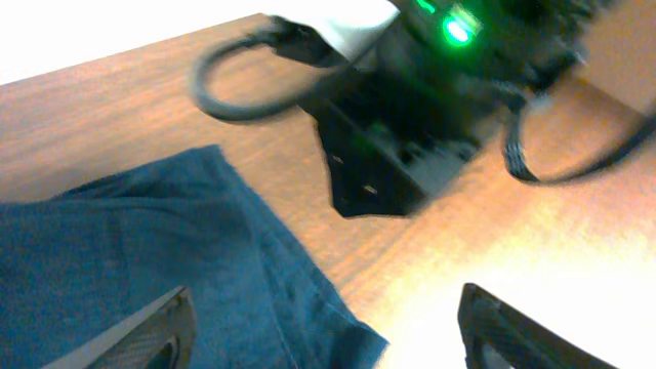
Does aligning the hand with the large dark navy-blue fabric garment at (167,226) involve moving right? Yes or no? -> no
What is the depth gap between the gripper fingertips and the large dark navy-blue fabric garment, along the approach direction only? Answer in a sentence. -> Counting only the direction the gripper points, the large dark navy-blue fabric garment is ahead of the jaw tips by 16.7 centimetres.
